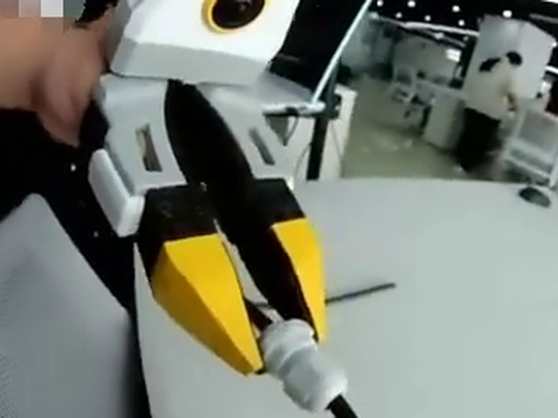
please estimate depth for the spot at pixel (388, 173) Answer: 3.00 meters
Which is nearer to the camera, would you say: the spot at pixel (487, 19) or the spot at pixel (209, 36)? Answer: the spot at pixel (209, 36)
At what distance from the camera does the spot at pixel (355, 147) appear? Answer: 3.48 meters
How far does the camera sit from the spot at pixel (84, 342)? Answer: 0.27 meters
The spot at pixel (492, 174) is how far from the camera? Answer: 2.86 meters
